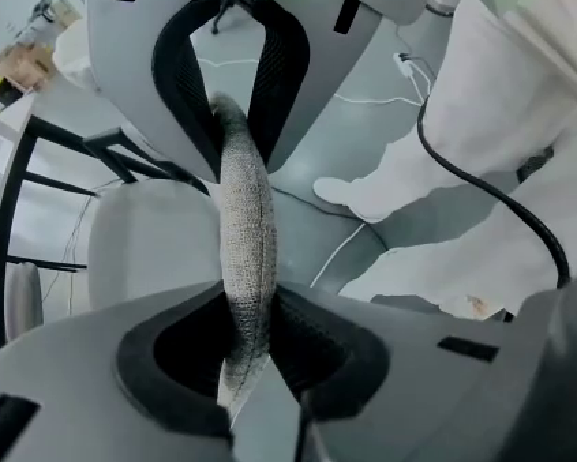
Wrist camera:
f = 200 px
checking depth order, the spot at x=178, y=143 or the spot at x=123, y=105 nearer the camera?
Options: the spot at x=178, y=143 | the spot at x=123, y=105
the spot at x=123, y=105
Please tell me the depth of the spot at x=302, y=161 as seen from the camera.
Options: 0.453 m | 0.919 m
0.919 m
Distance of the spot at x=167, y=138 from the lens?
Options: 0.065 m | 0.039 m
0.065 m
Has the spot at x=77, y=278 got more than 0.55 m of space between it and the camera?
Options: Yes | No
Yes
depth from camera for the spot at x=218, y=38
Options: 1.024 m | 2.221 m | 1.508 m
1.024 m
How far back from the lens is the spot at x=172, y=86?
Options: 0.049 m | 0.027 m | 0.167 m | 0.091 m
0.049 m
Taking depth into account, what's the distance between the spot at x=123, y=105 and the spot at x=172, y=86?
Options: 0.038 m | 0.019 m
0.019 m
